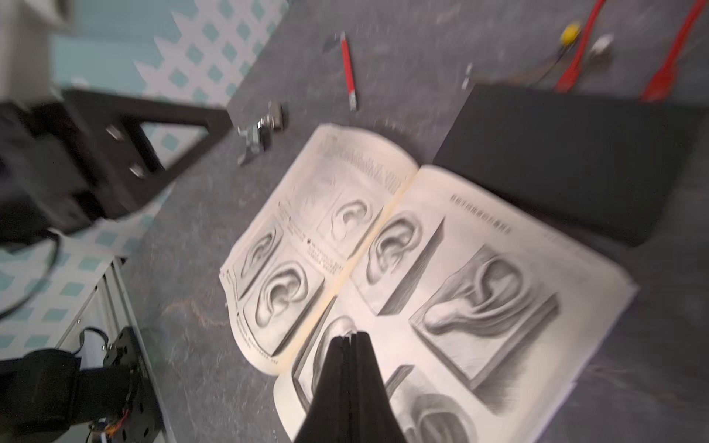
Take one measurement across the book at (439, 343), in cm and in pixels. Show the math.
Physical span ≈ 37.8 cm
Endpoints: (244, 233), (556, 409)
Span in pixels = sqrt((556 - 244)^2 + (409 - 233)^2) = 358 px
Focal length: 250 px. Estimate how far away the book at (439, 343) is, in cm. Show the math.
Distance = focal length * physical span / span in pixels = 250 * 37.8 / 358 = 26.4 cm
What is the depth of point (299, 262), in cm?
27.3
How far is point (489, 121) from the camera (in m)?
0.242
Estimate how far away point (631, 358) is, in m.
0.166
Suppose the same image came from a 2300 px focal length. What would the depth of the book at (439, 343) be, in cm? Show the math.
Distance = focal length * physical span / span in pixels = 2300 * 37.8 / 358 = 242.8 cm
